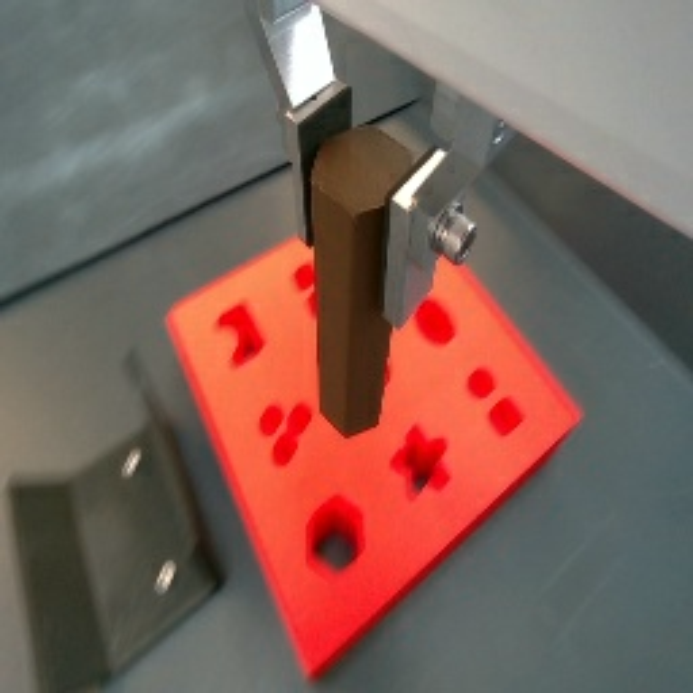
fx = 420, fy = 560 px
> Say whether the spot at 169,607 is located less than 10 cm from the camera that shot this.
No.
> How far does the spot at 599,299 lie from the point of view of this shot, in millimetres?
Around 418 mm.
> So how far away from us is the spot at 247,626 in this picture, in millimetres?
Around 283 mm.
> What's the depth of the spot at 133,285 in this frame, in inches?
Around 16.3 in.
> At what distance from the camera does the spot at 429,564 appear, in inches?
Around 10.5 in.
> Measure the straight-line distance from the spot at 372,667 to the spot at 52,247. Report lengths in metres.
Around 0.403 m.
